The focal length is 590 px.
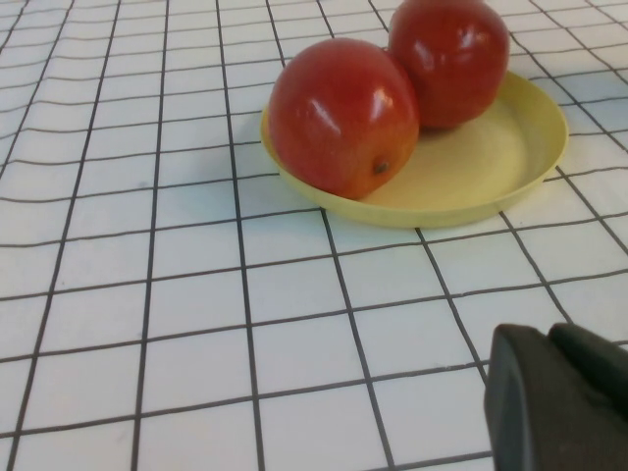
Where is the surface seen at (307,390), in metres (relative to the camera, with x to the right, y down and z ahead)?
(-0.001, 0.060, 0.241)

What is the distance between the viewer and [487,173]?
0.339 meters

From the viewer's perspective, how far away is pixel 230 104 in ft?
1.359

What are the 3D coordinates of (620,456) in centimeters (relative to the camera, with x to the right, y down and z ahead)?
(3.5, 2.4, 6.7)

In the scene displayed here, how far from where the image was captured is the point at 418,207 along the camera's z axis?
0.320 meters

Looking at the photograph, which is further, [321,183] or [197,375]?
[321,183]

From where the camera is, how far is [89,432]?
233 millimetres

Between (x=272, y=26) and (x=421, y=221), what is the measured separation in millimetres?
284

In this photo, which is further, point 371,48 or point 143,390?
point 371,48

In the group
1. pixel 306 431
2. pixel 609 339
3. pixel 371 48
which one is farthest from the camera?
pixel 371 48

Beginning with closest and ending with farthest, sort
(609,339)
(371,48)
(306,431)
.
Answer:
(306,431) < (609,339) < (371,48)

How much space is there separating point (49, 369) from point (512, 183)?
25.2 cm

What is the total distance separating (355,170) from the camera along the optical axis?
29.5 cm

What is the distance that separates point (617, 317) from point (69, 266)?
0.856ft

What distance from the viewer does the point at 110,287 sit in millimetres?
290

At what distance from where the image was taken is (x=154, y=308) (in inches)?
10.95

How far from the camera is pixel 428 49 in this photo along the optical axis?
12.68 inches

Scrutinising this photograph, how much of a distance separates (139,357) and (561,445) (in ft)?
0.710

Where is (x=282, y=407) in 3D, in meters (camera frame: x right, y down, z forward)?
(-0.011, 0.066, 0.236)

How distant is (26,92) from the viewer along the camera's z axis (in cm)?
43.9

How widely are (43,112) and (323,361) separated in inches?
11.41

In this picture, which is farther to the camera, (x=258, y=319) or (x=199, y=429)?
(x=258, y=319)

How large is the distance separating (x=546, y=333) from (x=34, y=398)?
0.698 feet
